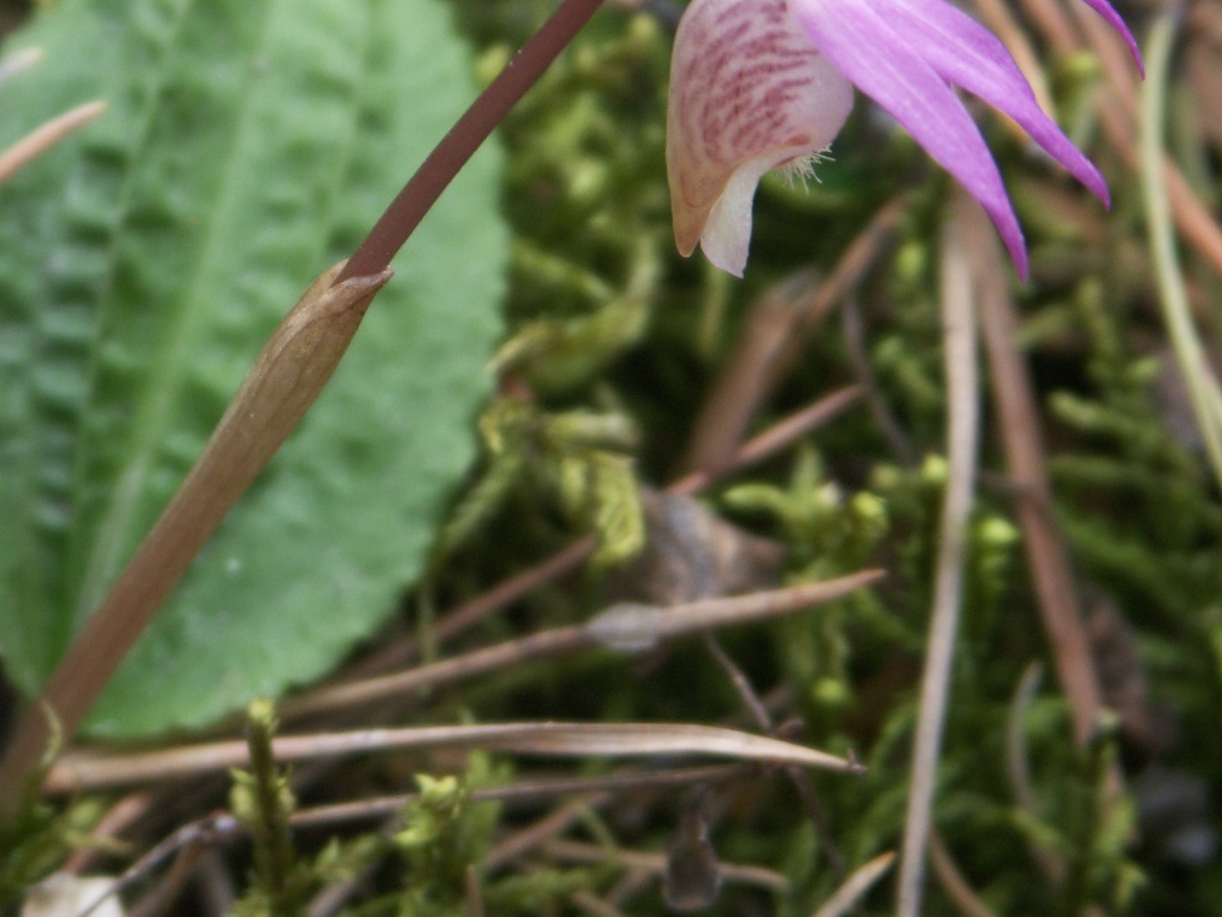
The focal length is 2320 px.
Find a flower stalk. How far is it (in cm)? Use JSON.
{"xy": [371, 266], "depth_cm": 10.5}
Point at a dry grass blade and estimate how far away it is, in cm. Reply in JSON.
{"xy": [443, 736], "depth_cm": 12.4}
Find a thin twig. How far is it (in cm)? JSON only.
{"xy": [586, 638], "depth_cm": 12.9}
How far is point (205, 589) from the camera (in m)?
0.13
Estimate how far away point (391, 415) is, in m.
0.14
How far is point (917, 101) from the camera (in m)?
0.10
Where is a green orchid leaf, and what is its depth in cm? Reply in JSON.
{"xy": [192, 293], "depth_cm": 13.8}
